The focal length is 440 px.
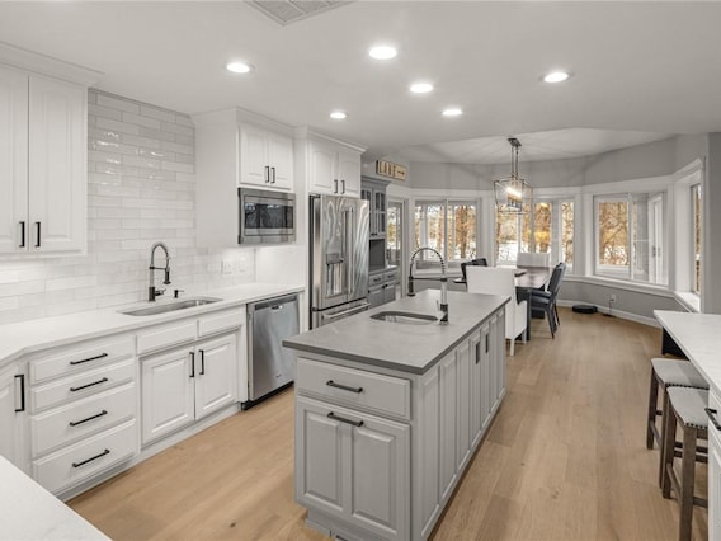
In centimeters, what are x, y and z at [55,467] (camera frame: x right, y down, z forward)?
(-155, 100, 225)

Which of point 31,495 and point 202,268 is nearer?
point 31,495

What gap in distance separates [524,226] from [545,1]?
6926 mm

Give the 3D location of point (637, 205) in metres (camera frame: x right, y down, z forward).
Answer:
(4.38, -1.03, 7.02)

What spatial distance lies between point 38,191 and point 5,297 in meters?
0.68

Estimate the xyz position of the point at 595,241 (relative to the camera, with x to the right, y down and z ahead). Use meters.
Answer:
(4.10, -0.50, 7.73)

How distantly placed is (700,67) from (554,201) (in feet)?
18.9

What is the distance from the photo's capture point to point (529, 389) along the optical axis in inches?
158

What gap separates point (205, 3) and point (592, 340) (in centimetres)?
565

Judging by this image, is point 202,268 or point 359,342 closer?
point 359,342

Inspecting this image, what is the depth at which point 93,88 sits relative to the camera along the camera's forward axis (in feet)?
9.69

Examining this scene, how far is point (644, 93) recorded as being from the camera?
10.0 ft

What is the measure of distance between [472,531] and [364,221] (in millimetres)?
3188

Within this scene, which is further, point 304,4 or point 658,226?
point 658,226

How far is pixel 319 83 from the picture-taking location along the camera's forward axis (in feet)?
9.53

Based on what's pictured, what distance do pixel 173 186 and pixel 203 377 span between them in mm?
1557

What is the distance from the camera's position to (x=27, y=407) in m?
2.13

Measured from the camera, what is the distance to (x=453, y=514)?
7.29 ft

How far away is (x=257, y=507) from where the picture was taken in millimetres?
2291

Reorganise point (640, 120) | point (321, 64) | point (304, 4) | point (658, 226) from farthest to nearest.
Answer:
point (658, 226) → point (640, 120) → point (321, 64) → point (304, 4)

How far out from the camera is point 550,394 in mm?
3873

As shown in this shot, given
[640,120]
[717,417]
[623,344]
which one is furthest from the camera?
[623,344]

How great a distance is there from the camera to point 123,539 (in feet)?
6.74
